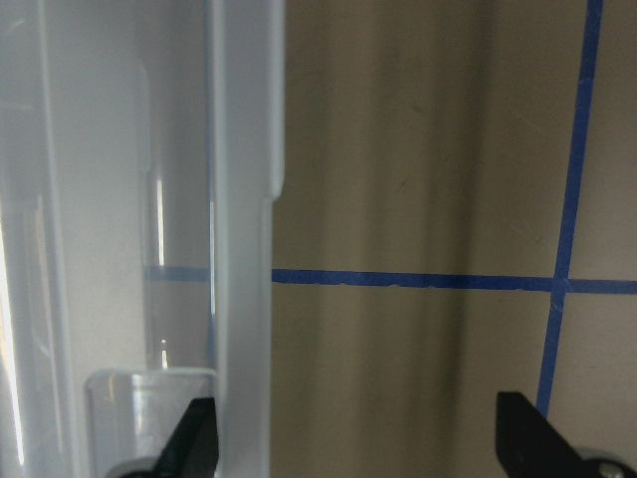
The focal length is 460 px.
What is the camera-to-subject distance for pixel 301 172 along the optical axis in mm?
303

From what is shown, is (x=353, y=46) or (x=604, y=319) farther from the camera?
(x=604, y=319)

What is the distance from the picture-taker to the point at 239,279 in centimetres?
19.0

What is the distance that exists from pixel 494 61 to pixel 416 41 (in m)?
0.051

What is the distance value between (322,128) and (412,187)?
7.0 cm

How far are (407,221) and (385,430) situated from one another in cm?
15.5

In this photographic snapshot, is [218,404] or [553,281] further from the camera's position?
[553,281]

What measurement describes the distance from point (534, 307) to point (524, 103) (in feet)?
0.454

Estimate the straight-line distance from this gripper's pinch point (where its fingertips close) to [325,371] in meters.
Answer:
0.173

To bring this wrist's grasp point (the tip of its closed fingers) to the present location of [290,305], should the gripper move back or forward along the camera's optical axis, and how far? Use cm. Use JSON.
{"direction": "forward", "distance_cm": 15.9}

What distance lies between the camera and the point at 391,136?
0.300 metres

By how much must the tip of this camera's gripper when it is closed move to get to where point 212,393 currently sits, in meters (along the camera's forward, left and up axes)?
(0.106, 0.074, -0.031)

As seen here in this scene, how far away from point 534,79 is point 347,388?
0.242 m

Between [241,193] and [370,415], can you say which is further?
[370,415]

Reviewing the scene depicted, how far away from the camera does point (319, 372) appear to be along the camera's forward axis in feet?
1.079

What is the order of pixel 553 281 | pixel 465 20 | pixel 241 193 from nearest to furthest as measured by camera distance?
1. pixel 241 193
2. pixel 465 20
3. pixel 553 281

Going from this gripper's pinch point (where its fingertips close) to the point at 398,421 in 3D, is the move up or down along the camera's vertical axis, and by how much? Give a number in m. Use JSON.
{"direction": "down", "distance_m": 0.075}

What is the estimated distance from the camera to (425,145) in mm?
301

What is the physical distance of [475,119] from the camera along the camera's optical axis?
0.298m

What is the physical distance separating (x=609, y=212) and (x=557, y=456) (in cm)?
25.3

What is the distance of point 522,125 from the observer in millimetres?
299

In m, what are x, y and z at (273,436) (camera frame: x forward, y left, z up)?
(0.337, 0.035, -0.144)

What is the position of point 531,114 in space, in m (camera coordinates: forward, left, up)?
(0.298, -0.136, 0.081)

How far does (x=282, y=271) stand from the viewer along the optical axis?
315mm

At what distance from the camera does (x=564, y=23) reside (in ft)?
0.946

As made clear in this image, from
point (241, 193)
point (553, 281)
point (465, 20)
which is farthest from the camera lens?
point (553, 281)

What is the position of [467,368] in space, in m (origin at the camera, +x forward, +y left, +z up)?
(0.330, -0.105, -0.093)
